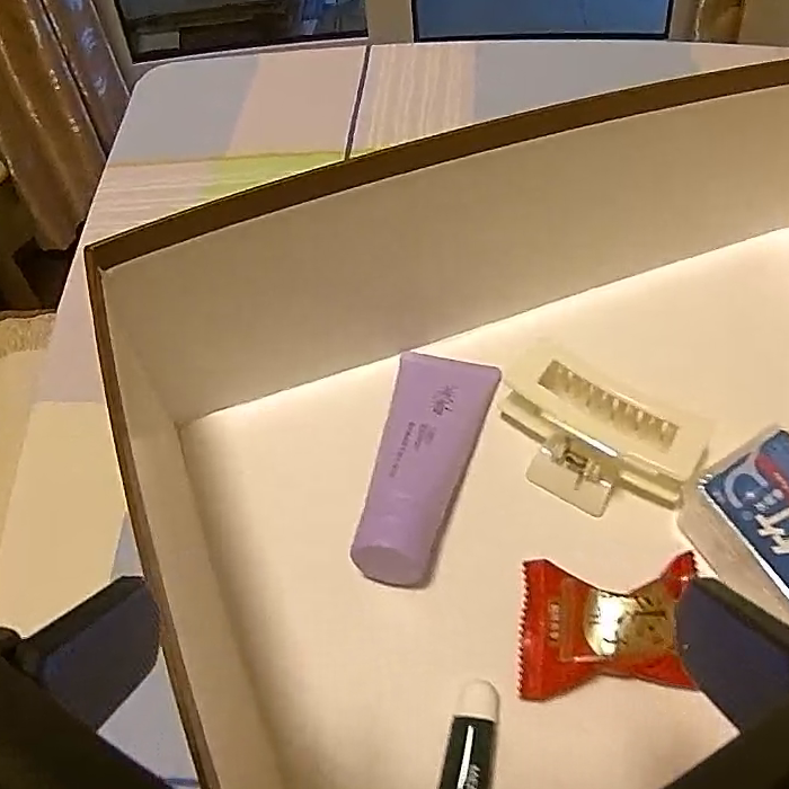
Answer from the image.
Prompt: Rotate the picture so its left edge becomes the top. Is the red packet at (579, 632) now above or below the lilac tube? Answer in JSON.
Response: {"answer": "below"}

Prompt: Between the red packet at (579, 632) and the lilac tube, which would min() with key set to pixel x return, the lilac tube or the red packet at (579, 632)? Answer in JSON.
Response: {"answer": "the lilac tube"}

